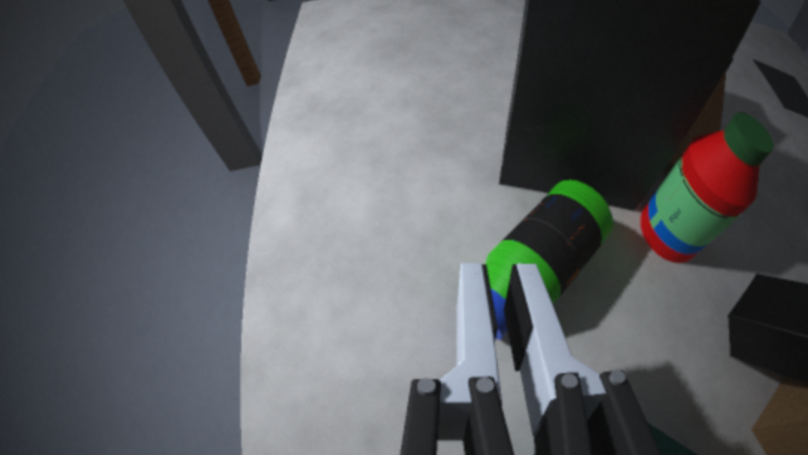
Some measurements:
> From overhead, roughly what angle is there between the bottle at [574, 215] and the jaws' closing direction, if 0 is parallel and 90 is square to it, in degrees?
45
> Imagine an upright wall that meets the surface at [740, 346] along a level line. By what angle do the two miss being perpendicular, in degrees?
90
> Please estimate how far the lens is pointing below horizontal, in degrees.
60
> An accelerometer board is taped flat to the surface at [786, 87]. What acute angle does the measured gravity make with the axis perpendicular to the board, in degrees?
0
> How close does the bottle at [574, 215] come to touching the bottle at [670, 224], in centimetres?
4.2
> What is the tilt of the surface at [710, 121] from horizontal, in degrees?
49
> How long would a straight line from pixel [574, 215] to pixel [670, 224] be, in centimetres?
7.9
